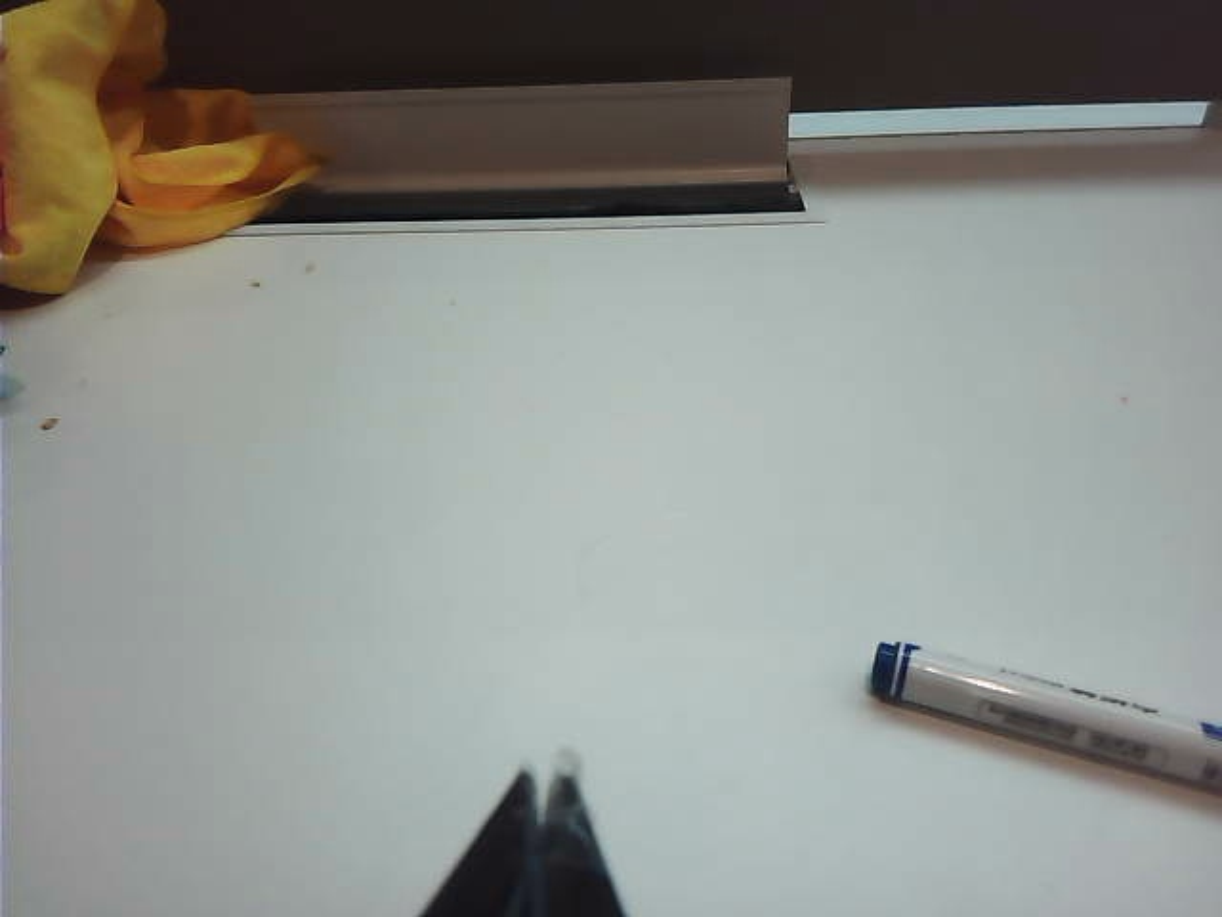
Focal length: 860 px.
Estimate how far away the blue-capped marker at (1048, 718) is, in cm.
22.6
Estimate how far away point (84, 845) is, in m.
0.22
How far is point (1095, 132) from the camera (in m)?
0.63
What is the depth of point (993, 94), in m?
0.61
